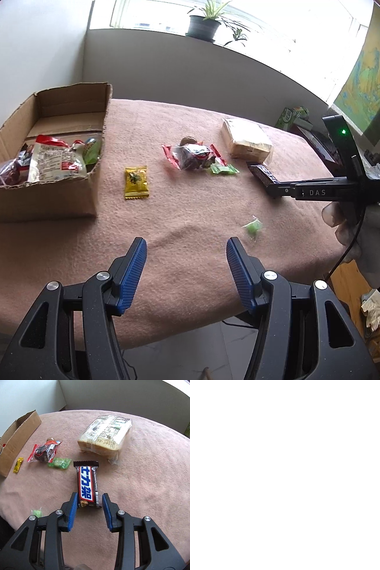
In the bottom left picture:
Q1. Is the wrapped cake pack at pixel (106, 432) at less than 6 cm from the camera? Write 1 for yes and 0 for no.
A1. 0

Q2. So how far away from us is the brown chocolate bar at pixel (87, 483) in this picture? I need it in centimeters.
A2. 12.1 cm from the camera.

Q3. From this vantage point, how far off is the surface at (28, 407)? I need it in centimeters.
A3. That's 30.0 cm.

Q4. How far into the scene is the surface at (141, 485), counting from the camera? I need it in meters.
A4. The depth is 0.135 m.

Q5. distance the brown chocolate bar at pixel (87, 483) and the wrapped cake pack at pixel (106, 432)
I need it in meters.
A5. It's about 0.091 m.

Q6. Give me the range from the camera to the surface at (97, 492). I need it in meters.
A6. Roughly 0.118 m.

